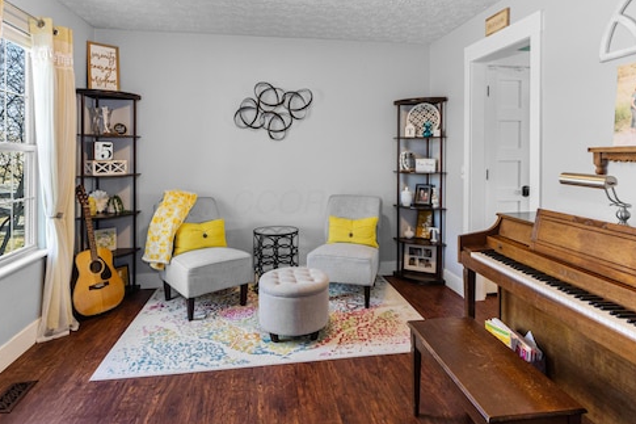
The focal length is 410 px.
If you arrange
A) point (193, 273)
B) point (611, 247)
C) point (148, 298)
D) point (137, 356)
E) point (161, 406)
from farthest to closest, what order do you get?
1. point (148, 298)
2. point (193, 273)
3. point (137, 356)
4. point (161, 406)
5. point (611, 247)

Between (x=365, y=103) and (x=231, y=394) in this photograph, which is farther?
(x=365, y=103)

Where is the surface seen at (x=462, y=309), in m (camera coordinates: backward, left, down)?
(-3.52, -1.21, 0.81)

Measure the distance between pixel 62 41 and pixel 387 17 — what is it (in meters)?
2.56

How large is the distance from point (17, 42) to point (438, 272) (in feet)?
12.8

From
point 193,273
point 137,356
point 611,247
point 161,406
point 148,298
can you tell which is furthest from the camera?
point 148,298

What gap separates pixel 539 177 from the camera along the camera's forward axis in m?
2.84

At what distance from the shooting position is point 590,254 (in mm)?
1708

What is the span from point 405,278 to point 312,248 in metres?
1.01

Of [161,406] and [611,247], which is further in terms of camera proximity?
[161,406]

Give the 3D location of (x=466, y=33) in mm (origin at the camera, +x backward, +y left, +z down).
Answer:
(-3675, -1325, -1597)

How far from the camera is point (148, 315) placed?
3.38 m

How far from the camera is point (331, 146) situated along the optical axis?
4316 millimetres

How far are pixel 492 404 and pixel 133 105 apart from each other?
384 cm

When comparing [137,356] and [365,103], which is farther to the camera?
[365,103]

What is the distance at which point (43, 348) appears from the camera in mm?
2813

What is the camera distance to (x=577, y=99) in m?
2.50

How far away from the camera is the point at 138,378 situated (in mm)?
2427

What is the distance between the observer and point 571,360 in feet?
6.55

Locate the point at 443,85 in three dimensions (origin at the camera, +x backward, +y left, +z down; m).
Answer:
(-4.13, -1.26, -1.27)

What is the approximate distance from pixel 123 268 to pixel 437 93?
3527 mm

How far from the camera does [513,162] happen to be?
3.86 meters

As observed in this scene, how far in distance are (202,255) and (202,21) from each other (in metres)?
2.05
